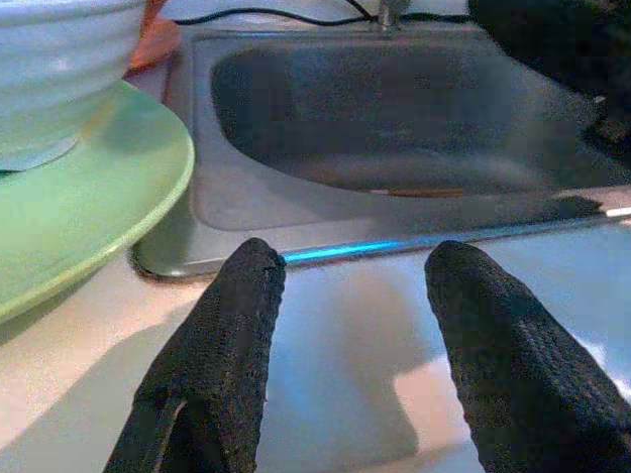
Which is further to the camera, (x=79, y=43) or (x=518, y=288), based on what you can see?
(x=79, y=43)

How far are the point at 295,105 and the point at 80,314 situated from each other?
40.7cm

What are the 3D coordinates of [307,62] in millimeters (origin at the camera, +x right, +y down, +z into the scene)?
(-9, -203, 471)

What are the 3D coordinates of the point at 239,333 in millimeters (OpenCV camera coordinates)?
(-13, 17, 70)

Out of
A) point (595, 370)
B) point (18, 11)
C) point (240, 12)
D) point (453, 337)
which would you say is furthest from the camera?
point (240, 12)

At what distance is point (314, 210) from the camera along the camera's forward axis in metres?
0.182

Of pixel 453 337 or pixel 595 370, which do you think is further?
pixel 453 337

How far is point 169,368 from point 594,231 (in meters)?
0.179

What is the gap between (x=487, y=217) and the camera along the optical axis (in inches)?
6.85

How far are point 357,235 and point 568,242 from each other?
0.087 metres

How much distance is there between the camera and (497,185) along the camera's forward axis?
0.573m

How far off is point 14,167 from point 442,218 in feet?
0.572

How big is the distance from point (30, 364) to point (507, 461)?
0.122 meters

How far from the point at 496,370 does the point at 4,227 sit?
173mm

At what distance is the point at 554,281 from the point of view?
148 millimetres

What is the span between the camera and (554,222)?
172 millimetres

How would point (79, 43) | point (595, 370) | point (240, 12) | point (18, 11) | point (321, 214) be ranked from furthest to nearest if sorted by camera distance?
point (240, 12), point (321, 214), point (79, 43), point (18, 11), point (595, 370)

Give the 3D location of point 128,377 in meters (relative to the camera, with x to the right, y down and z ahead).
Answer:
(-0.051, 0.039, 0.113)

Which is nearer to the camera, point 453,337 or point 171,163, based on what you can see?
point 453,337

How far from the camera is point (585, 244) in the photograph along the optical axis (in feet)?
0.539

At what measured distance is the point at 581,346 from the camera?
0.213 feet

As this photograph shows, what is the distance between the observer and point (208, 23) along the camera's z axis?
0.502 metres

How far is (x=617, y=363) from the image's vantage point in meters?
0.122
